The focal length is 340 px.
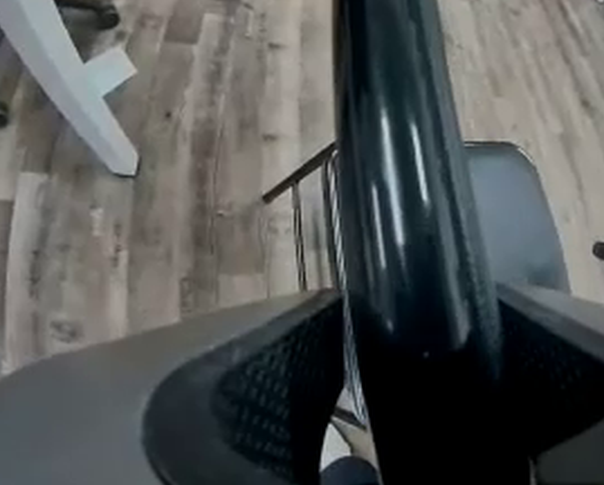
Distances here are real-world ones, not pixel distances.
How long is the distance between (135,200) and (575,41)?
2108mm

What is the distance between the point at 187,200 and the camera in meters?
0.824

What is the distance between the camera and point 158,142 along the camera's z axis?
2.716 ft

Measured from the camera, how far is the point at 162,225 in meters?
0.812

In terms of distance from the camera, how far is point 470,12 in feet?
3.472

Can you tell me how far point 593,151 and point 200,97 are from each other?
1.554m

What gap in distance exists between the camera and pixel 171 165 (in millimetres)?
827

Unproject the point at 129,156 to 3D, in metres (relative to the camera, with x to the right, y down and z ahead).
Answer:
(-0.393, -0.169, 0.750)

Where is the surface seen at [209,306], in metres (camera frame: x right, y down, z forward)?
(-0.205, 0.145, 0.810)

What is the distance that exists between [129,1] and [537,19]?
1.802 m

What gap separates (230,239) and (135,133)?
34.9 cm

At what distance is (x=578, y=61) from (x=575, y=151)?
2.049 ft

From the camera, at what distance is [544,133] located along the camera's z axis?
3.385 feet

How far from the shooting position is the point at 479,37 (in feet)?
3.441

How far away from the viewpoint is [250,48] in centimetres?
88.5

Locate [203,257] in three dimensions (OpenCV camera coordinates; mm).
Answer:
(-224, 37, 817)

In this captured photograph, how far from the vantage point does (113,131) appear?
0.633 metres

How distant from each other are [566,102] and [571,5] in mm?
937
